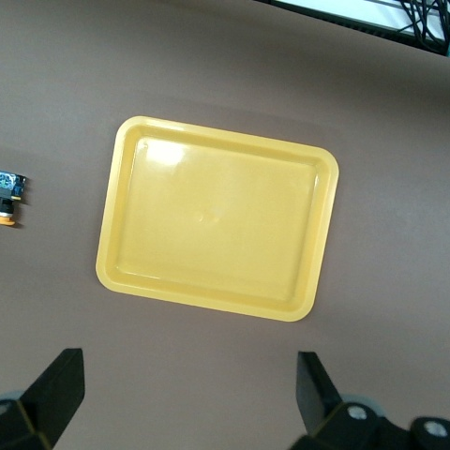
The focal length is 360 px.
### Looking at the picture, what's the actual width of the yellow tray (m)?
0.335 m

